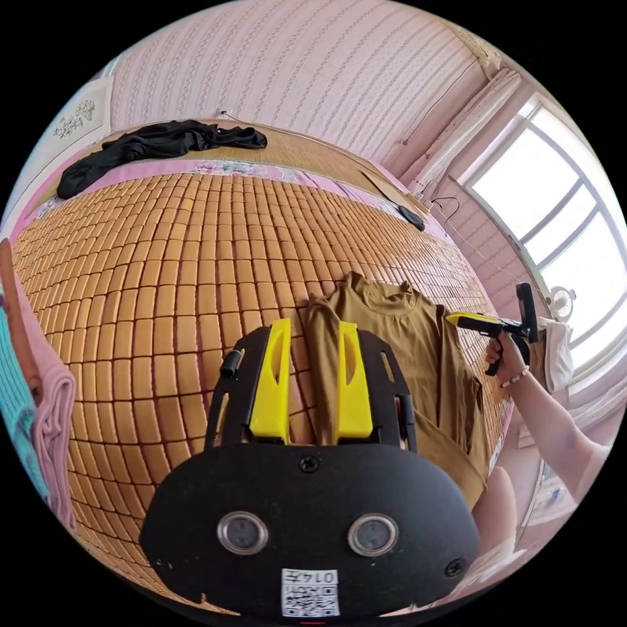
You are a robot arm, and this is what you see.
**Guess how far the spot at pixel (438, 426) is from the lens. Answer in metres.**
About 0.222 metres

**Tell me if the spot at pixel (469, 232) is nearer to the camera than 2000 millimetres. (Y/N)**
Y

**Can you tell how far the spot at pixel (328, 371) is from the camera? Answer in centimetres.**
About 19.9 centimetres

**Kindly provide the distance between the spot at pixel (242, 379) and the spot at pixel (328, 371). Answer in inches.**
About 5.3 inches

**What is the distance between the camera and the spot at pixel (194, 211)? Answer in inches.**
About 9.0 inches

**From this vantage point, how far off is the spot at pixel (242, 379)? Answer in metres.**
About 0.078 metres

